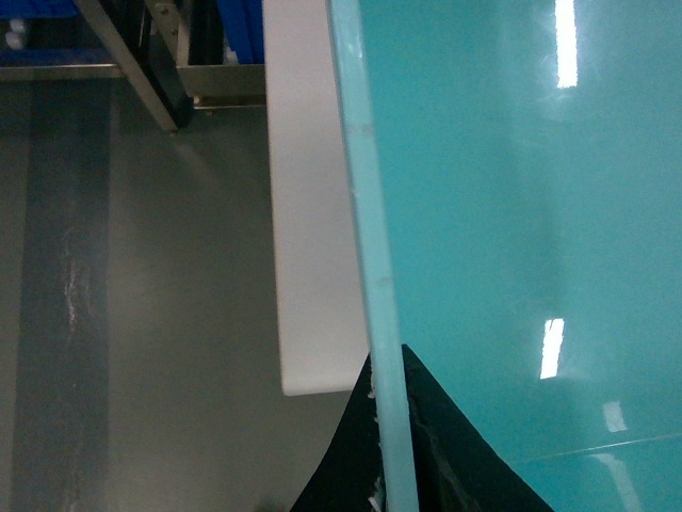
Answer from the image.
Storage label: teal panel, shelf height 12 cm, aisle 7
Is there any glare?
Yes, bright white light reflections show on the glossy teal surface.
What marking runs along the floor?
A wide, dark, scuffed stripe runs along the grey floor.
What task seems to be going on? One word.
Grasping
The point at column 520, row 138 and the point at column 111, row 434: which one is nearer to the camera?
The point at column 520, row 138.
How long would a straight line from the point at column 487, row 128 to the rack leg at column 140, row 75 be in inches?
Roughly 32.8 inches.
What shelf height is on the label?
The label gives a shelf height of 12 cm.
